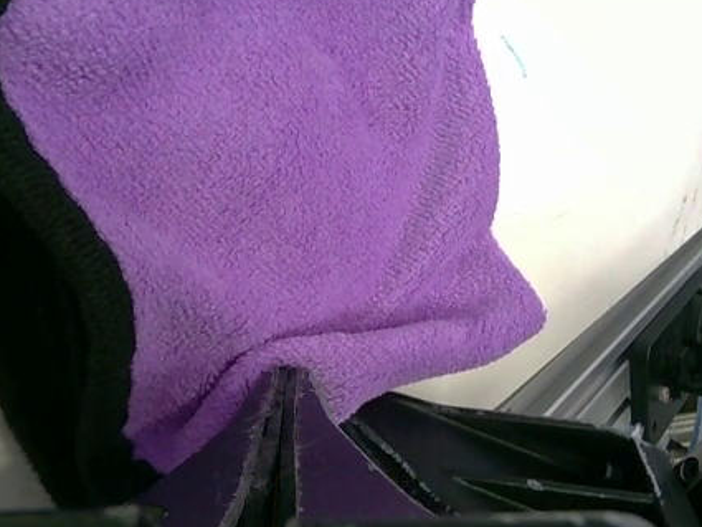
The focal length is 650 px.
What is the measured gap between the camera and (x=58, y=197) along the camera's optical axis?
0.096 meters

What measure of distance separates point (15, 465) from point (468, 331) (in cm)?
11.2

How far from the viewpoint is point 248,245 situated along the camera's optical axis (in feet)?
0.449

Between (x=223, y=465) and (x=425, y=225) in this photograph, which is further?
(x=425, y=225)

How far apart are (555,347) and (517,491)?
160mm

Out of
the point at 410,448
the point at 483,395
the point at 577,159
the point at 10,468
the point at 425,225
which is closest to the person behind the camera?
the point at 10,468

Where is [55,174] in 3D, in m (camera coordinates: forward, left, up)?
(0.096, 0.045, 0.014)

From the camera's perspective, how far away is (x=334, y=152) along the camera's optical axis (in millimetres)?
152

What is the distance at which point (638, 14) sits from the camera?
0.347m

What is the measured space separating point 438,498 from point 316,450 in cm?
5.7

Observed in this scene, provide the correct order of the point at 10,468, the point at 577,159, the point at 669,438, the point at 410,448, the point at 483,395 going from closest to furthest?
the point at 10,468
the point at 410,448
the point at 483,395
the point at 577,159
the point at 669,438

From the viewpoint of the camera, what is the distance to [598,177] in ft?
1.055

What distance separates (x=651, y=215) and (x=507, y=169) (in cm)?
18.6

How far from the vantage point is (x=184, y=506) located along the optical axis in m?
0.073

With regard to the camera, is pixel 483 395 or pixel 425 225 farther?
pixel 483 395

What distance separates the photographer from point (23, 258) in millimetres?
104

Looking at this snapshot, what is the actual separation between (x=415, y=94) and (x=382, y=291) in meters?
0.051

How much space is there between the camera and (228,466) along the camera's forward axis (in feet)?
0.290

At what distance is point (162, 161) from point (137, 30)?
0.90 inches

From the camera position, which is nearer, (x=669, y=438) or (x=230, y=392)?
(x=230, y=392)

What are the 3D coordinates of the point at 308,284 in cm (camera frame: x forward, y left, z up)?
(15.0, 1.0, -0.5)

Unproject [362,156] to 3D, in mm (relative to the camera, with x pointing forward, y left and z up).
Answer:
(159, -3, 26)

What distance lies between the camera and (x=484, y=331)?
178mm
